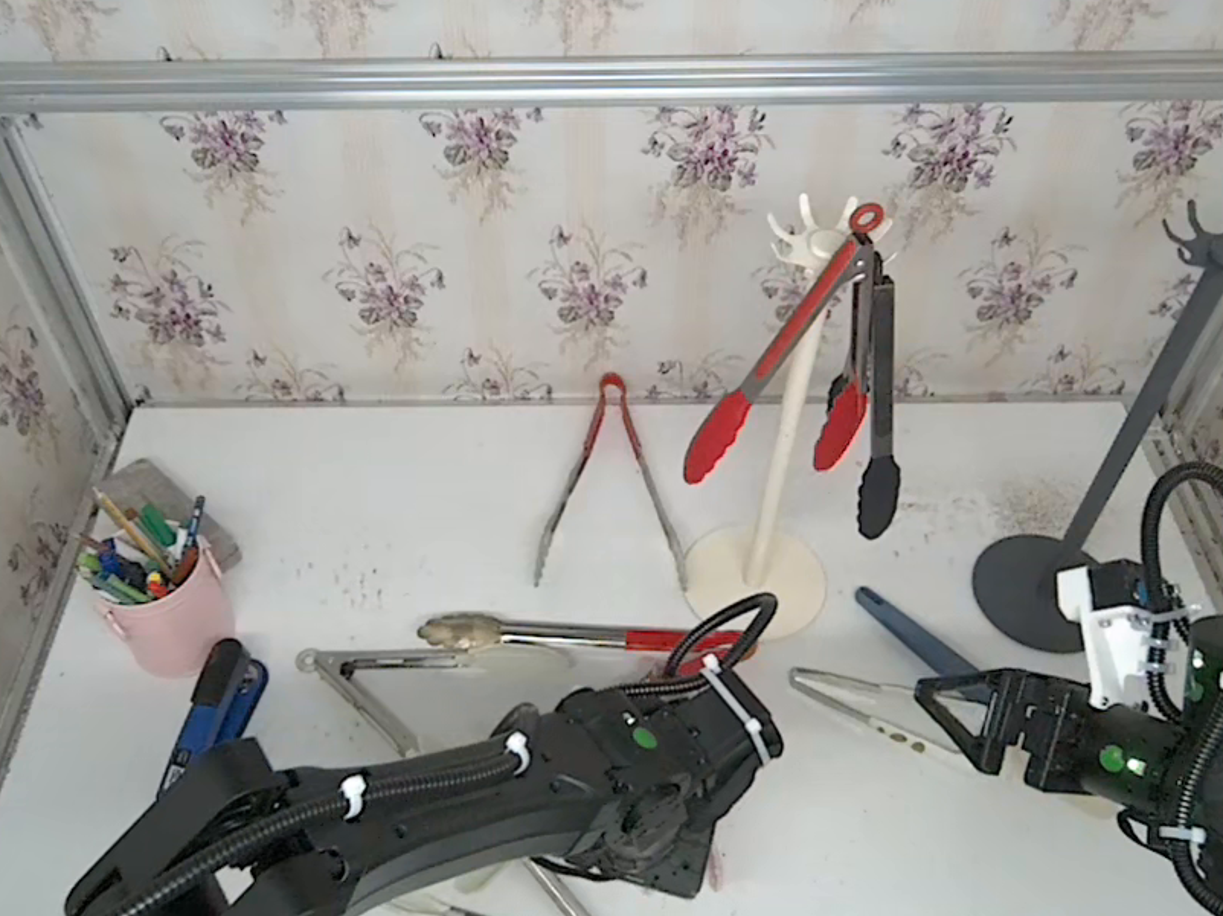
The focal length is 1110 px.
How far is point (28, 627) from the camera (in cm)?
110.1
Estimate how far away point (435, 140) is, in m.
1.042
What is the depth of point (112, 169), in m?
1.047
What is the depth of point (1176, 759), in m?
0.625
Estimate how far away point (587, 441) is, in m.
1.194
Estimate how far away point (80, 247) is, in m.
1.107
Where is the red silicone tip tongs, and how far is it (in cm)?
(723, 419), 83.9 cm
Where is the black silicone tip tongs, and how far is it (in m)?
(880, 488), 0.877 m
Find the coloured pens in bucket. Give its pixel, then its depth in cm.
(142, 554), 97.6 cm
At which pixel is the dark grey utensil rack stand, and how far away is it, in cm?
(1017, 573), 110.0 cm
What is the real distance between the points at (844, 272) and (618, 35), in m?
0.383
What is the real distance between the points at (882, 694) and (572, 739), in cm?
47.0
